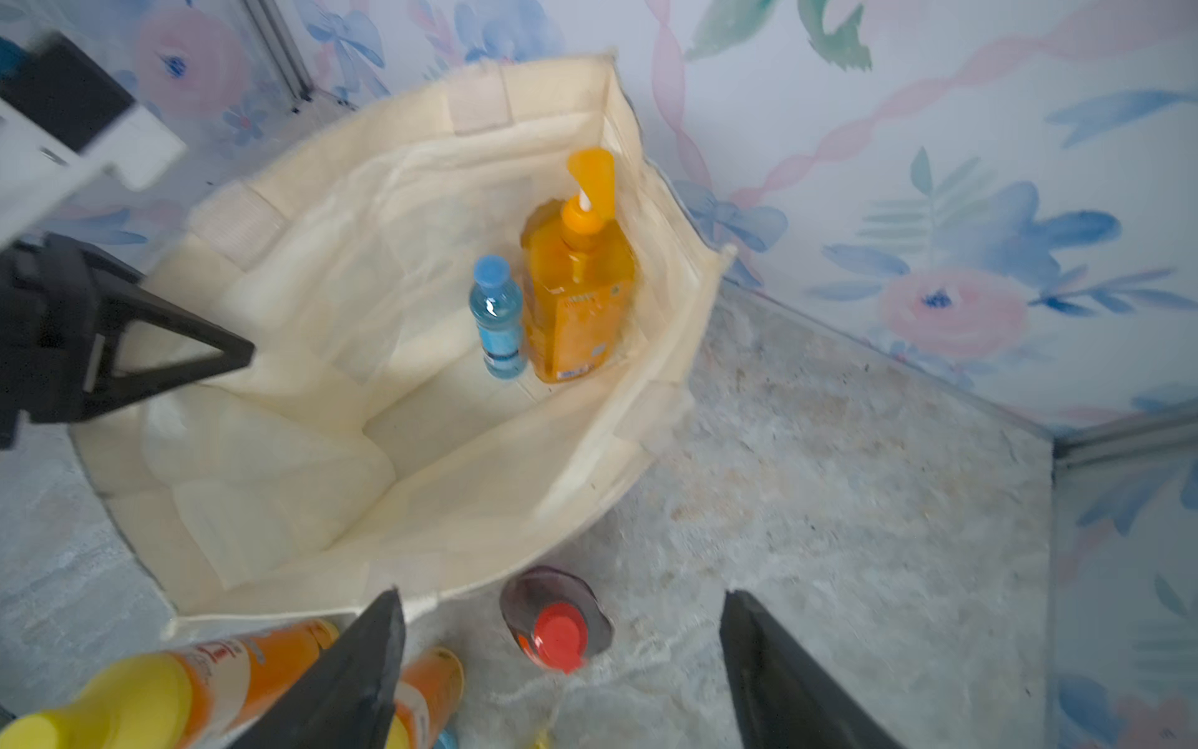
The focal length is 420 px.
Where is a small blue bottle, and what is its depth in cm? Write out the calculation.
Location: (496, 300)
Edge pixels: (475, 318), (521, 315)
Apparent size = √((521 − 475)² + (318 − 315)²) = 46 px
Physical size ≈ 4.3 cm
Distance = focal length × physical size / apparent size = 420 × 4.3 / 46 = 39.3 cm
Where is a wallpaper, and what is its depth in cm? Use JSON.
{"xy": [938, 165], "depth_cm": 37.8}
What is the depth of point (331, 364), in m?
0.368
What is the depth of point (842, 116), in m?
0.386
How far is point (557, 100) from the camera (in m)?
0.286
